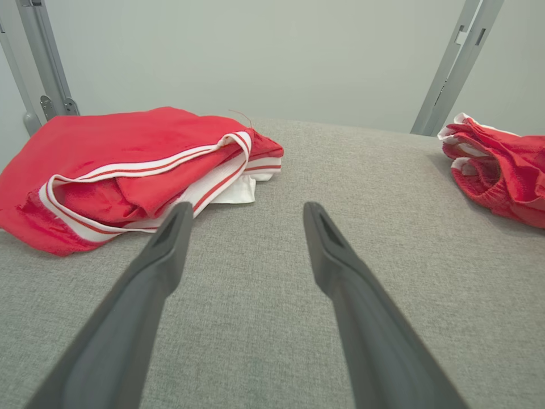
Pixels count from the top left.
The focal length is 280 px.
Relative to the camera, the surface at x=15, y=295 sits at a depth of 6.7 in.
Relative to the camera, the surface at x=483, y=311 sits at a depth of 8.3 in.
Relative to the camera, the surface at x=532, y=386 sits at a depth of 7.0 in.
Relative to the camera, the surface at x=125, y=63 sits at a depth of 26.3 in.
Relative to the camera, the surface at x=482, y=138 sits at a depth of 12.0 in.
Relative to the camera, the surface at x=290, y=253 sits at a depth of 8.9 in.
